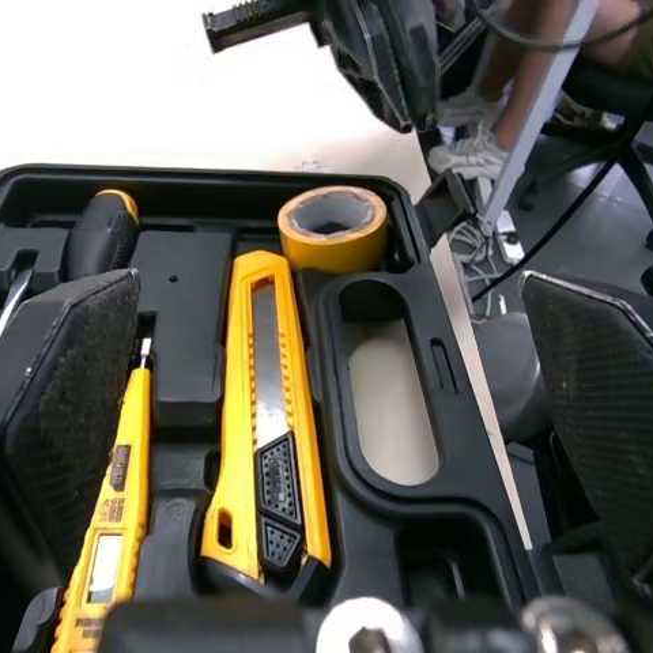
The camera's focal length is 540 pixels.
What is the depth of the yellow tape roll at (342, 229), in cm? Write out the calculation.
Physical span ~ 4.4 cm
Edges: (279, 229), (385, 229)
Apparent span = 385 - 279 = 106 px
Depth = focal length * physical span / apparent span = 540 * 4.4 / 106 = 22.4 cm
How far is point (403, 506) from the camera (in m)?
0.151
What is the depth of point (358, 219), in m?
0.227
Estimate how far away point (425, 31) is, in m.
0.170
